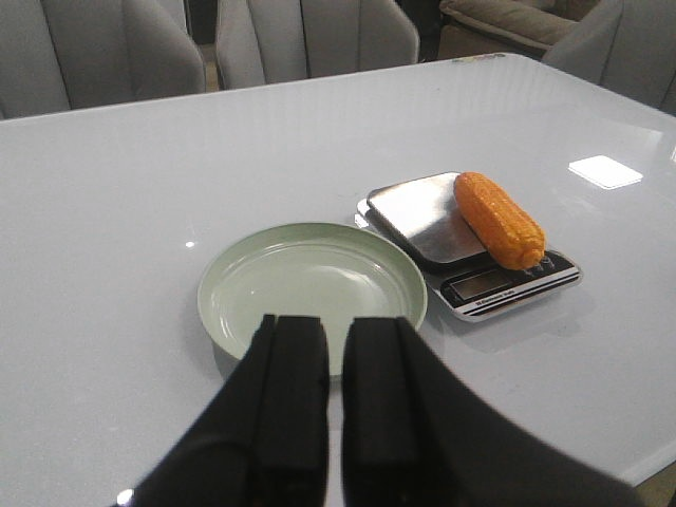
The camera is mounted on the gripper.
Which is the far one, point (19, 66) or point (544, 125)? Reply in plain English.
Of point (19, 66) and point (544, 125), the more distant from the viewpoint is point (19, 66).
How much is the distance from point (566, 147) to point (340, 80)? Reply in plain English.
Going straight from point (566, 147) to point (340, 80) covers 42.0 cm.
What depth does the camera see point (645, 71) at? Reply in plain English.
By my estimate, point (645, 71) is 103.1 cm from the camera.
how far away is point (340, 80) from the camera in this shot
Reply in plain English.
The camera's distance to point (340, 80) comes out to 97.0 cm.
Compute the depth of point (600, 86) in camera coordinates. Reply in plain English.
Seen from the camera, point (600, 86) lies at a depth of 108.9 cm.
